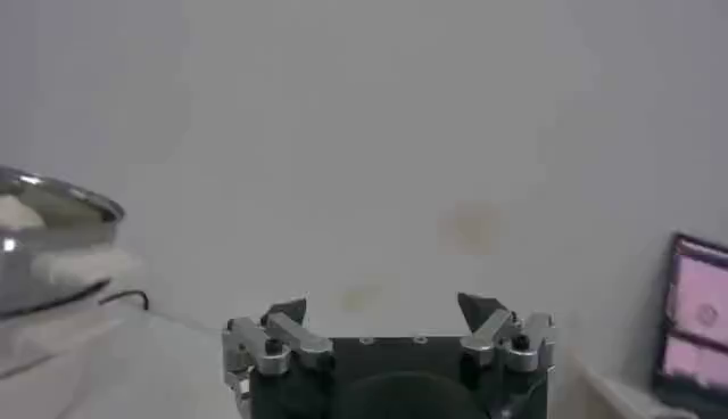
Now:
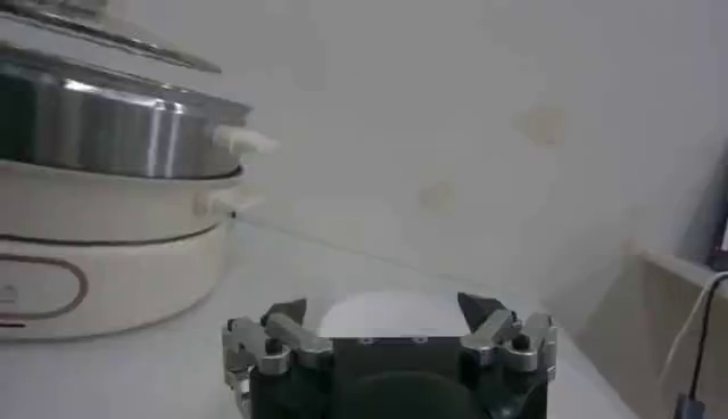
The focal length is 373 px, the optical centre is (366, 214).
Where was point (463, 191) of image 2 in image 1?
[389, 294]
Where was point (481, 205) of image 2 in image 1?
[409, 309]
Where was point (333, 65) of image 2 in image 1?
[258, 158]
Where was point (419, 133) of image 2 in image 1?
[343, 231]
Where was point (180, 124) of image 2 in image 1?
out of view
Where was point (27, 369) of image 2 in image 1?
out of view
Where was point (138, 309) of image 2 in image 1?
out of view
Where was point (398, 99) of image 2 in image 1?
[322, 195]
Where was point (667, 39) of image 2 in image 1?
[591, 149]
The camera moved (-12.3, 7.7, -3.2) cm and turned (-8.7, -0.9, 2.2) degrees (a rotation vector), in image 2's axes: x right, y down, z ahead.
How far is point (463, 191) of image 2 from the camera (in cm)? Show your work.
Same point in image 1: (389, 294)
Lens distortion: small
Without the rotation = (389, 294) rotated by (8.7, 0.9, -2.2) degrees = (396, 235)
Parallax in x = 396 − 463 = -67 px
Pixels from centre = 396 − 366 = 30 px
Depth = (focal length × move right − pixels from centre × move ahead) ÷ parallax = (373 × (-12.3) − 30 × (-3.2)) ÷ (-67) = (-4587.9 − (-96)) ÷ (-67) = -4491.9 ÷ (-67) = 67.0 cm
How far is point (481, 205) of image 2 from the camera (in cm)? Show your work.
Same point in image 1: (409, 309)
Lens distortion: small
Without the rotation = (409, 309) rotated by (8.7, 0.9, -2.2) degrees = (416, 249)
Parallax in x = 416 − 481 = -65 px
Pixels from centre = 416 − 366 = 50 px
Depth = (focal length × move right − pixels from centre × move ahead) ÷ parallax = (373 × (-12.3) − 50 × (-3.2)) ÷ (-65) = (-4587.9 − (-160)) ÷ (-65) = -4427.9 ÷ (-65) = 68.1 cm
